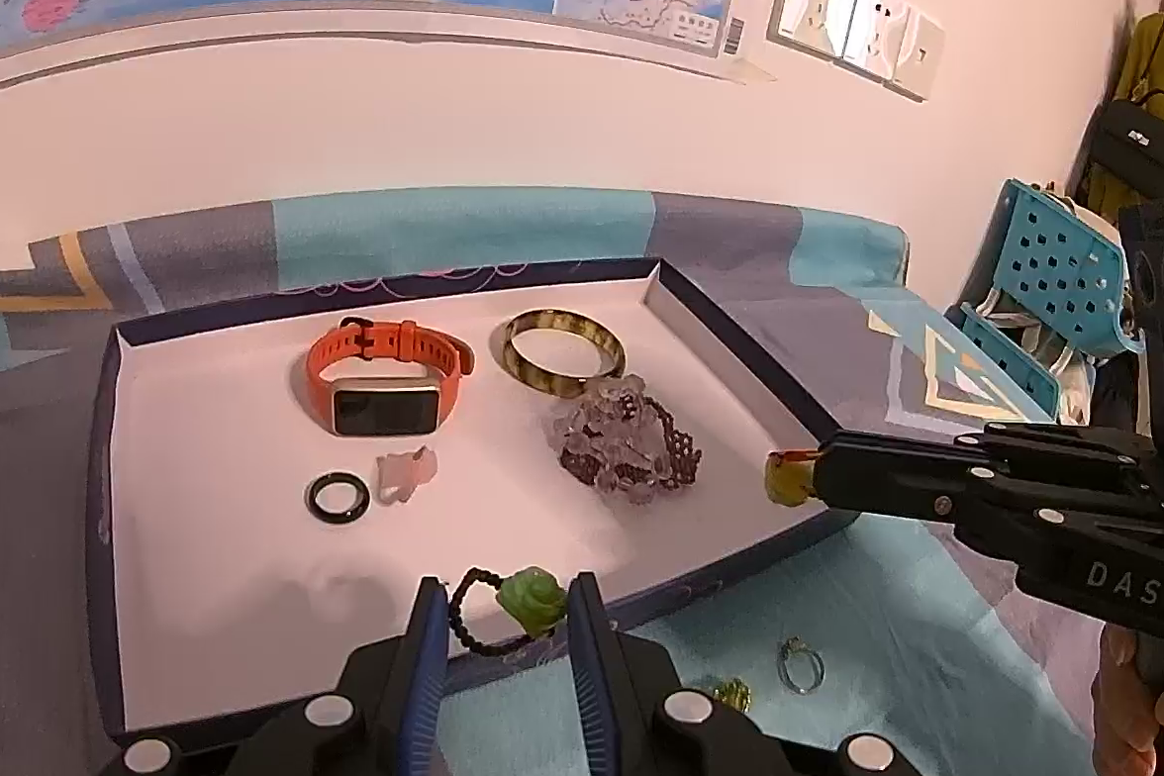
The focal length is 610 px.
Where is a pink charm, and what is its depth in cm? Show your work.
Location: (404, 471)
Edge pixels: (377, 482), (436, 470)
Apparent size = √((436 − 377)² + (482 − 470)²) = 60 px
Physical size ≈ 2.3 cm
Distance = focal length × physical size ÷ apparent size = 610 × 2.3 ÷ 60 = 23.4 cm
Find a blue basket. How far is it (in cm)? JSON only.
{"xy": [1004, 350], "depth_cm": 66.6}
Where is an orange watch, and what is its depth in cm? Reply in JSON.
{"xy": [354, 404], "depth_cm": 22.8}
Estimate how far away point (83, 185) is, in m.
0.248
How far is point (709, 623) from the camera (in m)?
0.202
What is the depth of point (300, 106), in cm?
27.8
